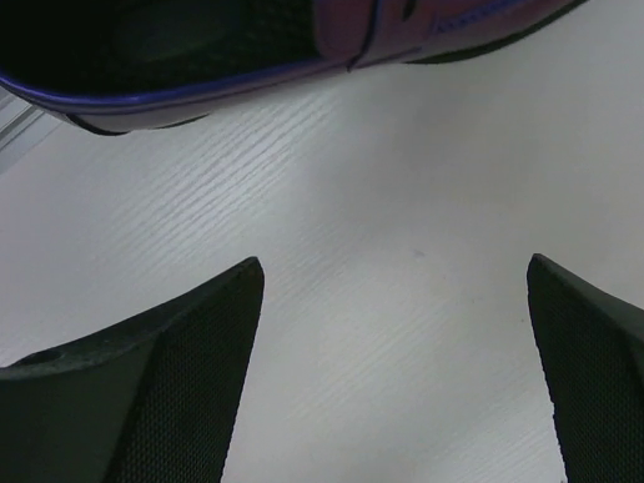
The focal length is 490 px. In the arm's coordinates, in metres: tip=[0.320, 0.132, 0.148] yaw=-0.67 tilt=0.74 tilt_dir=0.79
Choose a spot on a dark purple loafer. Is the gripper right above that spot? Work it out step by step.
Dark purple loafer: pixel (152, 15)
Where the gripper would land: (370, 204)
Error right in the image ≈ -0.099 m
Error up in the image ≈ 0.094 m
Image right, in the arm's axes = (cos(yaw), sin(yaw)) = (cos(-0.67), sin(-0.67)) = (0.784, -0.621)
Image up, in the arm's axes = (-sin(yaw), cos(yaw)) = (0.621, 0.784)
Move = error right * image right + error up * image up = -0.099 * (0.784, -0.621) + 0.094 * (0.621, 0.784) = (-0.019, 0.135) m
New position = tip + move = (0.320, 0.132) + (-0.019, 0.135) = (0.301, 0.267) m
Distance to move = sqrt((-0.019)^2 + 0.135^2) = 0.136 m
Lined up (within 0.02 m)? 0.136 >= 0.02, so no
